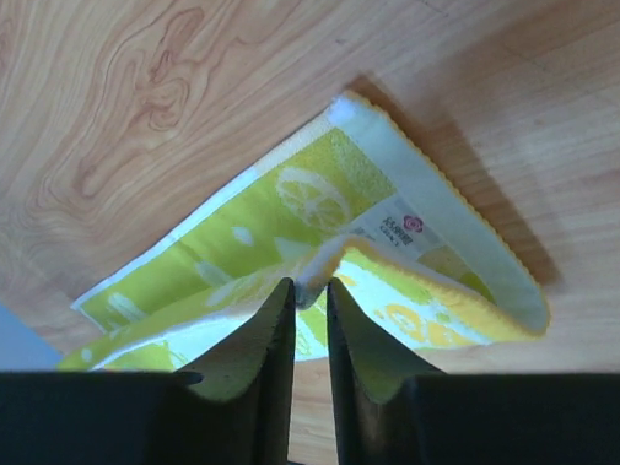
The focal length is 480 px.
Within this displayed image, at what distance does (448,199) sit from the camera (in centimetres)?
17.7

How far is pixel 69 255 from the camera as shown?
433 millimetres

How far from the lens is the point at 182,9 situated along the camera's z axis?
0.179 metres

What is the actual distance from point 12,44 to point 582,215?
0.284m

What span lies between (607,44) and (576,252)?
0.075m

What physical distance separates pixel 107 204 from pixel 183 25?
0.576ft

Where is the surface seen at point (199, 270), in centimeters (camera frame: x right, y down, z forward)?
(-7.4, 2.5, 32.1)

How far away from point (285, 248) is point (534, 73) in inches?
6.00

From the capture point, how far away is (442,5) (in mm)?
133

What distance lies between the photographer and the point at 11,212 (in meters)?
0.435

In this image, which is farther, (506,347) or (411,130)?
(506,347)

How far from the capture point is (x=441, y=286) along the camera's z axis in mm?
182

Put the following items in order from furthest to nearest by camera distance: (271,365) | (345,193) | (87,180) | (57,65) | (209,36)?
(87,180), (57,65), (345,193), (209,36), (271,365)

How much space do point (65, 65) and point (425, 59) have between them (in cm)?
19.0

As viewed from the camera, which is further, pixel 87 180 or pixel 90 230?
pixel 90 230

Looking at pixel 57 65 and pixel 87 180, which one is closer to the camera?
pixel 57 65

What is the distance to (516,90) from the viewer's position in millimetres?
139

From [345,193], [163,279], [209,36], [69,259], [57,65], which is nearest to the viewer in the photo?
[209,36]

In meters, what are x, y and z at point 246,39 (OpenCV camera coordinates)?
(-0.024, -0.071, 0.174)

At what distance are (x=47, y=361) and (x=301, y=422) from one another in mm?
594

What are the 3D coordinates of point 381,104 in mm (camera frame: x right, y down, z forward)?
(25, -45, 165)

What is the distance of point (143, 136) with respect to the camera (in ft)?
0.816

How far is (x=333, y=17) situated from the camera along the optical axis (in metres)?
0.152
